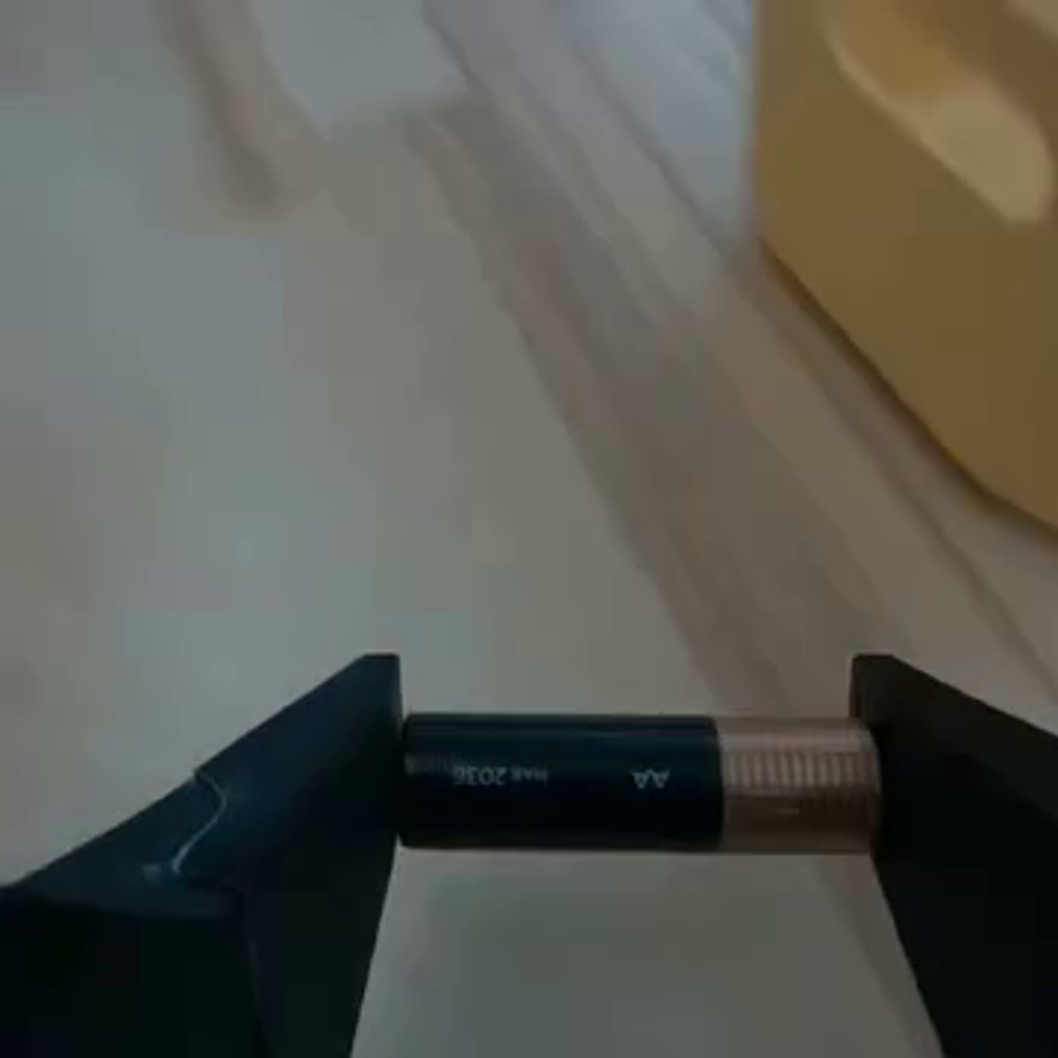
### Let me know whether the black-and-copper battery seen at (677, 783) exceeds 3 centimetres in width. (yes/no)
No

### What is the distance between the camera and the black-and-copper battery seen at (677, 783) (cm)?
9.0 centimetres

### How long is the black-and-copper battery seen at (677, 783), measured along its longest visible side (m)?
0.045 metres

